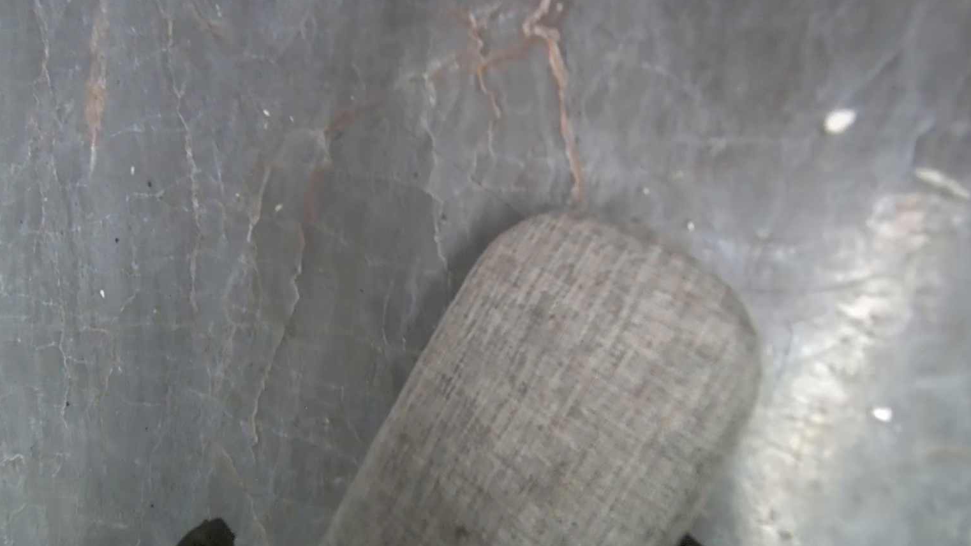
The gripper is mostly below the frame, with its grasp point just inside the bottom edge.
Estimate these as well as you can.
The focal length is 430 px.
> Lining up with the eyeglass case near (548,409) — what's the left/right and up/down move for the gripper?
2.1 centimeters right; 3.1 centimeters up
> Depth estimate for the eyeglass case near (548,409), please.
8.4 centimeters
